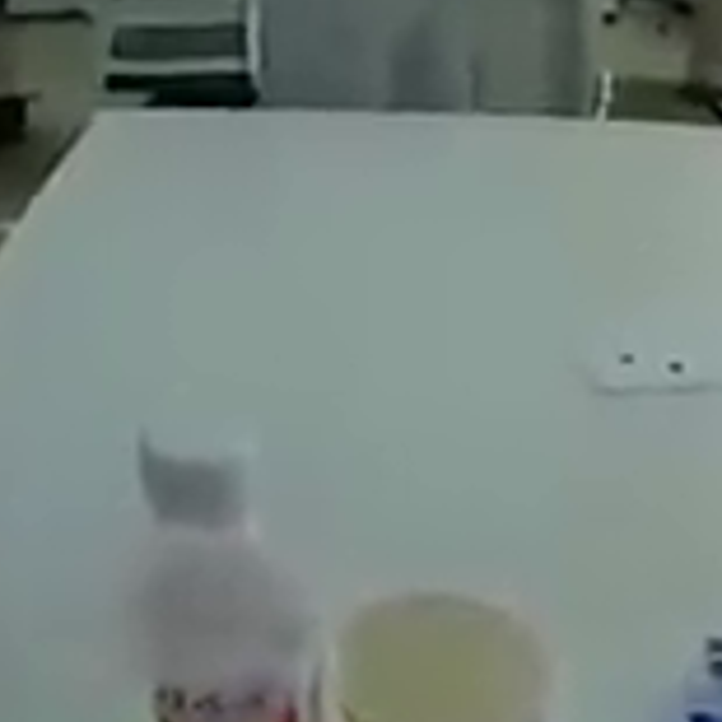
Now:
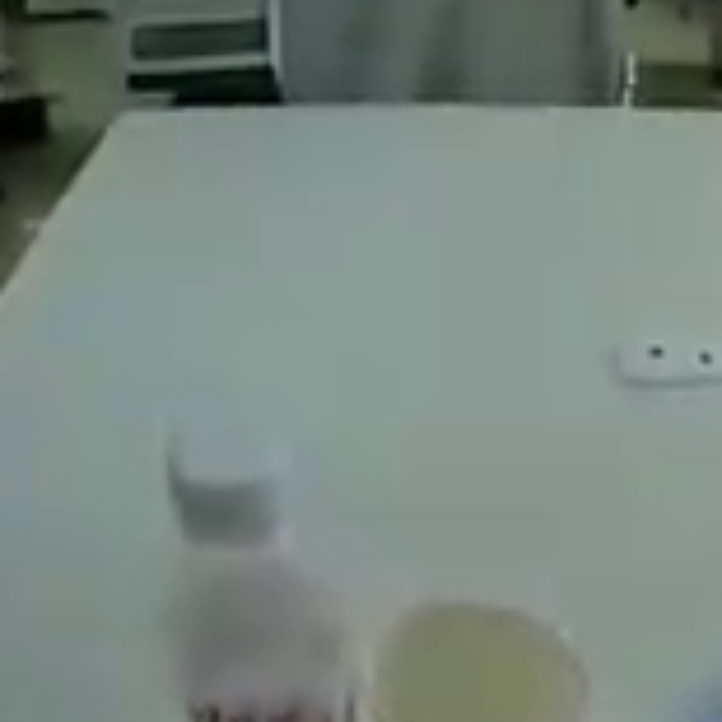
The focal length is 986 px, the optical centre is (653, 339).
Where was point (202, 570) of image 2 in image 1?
[168, 554]
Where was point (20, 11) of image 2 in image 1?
[1, 10]
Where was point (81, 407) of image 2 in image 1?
[53, 399]
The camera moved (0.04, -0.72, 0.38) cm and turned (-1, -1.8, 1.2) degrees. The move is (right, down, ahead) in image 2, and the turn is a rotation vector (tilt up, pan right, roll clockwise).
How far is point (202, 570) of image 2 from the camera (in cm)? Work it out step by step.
Match in image 1: (168, 554)
Lens distortion: too large to triangulate
Estimated depth ≈ 23.8 cm
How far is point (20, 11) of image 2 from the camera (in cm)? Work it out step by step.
Match in image 1: (1, 10)
Lens distortion: too large to triangulate
Estimated depth ≈ 475.6 cm
